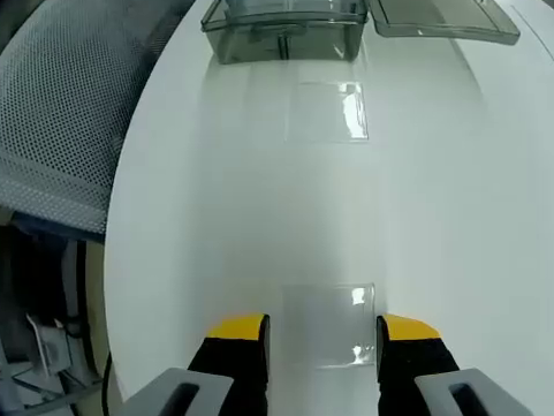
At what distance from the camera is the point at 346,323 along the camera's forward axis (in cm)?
11.8

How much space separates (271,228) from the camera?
0.137 m

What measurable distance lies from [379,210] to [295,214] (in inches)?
1.90

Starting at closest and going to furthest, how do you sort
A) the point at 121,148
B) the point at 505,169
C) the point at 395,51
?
the point at 505,169
the point at 395,51
the point at 121,148

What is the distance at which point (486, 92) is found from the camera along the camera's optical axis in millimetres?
138

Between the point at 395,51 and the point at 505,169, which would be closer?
the point at 505,169

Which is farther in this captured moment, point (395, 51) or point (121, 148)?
point (121, 148)

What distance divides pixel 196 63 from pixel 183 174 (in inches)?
4.33

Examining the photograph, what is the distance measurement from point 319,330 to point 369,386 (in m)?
0.049

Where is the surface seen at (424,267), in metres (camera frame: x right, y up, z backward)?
(0.083, -0.035, -0.118)

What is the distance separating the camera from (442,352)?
57 millimetres

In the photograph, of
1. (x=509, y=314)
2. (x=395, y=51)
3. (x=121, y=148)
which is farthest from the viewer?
(x=121, y=148)

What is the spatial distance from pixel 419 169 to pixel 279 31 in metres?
0.132

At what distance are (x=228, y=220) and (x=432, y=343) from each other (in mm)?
121

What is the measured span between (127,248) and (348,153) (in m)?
0.164

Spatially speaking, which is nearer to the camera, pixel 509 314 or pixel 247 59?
pixel 509 314

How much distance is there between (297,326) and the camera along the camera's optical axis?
0.400 ft

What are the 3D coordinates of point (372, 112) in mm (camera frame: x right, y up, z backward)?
(63, 65, -146)

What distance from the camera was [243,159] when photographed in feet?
0.492

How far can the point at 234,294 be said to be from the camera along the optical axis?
13.1cm

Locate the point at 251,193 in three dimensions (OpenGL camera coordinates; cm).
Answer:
(-1.5, 0.9, -14.4)

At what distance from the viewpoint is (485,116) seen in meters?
0.133

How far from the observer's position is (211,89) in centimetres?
17.0
